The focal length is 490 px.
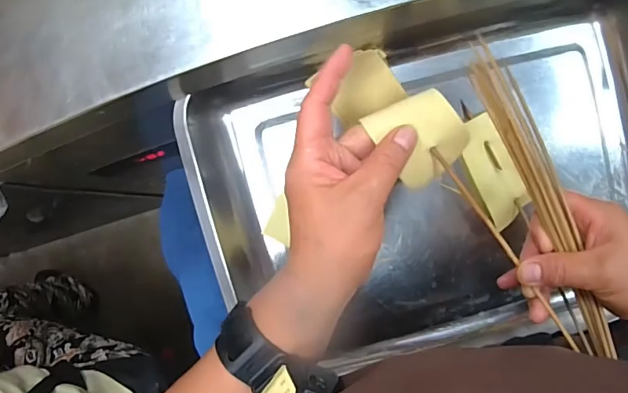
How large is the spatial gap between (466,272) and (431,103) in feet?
0.56

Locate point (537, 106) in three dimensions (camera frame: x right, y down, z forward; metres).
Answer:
(0.184, -0.074, 0.366)

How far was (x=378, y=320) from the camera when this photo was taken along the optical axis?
412 mm

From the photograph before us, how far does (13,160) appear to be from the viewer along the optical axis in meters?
0.42

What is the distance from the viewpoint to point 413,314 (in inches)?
16.10

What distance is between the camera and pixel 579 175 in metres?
0.37

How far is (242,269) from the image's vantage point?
392 millimetres

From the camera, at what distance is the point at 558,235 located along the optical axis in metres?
0.29

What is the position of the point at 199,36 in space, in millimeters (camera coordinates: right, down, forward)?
(-79, -107, 309)

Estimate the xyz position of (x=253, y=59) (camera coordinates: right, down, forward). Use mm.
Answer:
(-53, -116, 400)

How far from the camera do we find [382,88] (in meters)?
0.37

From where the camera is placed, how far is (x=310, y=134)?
0.947 feet

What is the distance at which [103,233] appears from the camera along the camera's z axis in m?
1.13
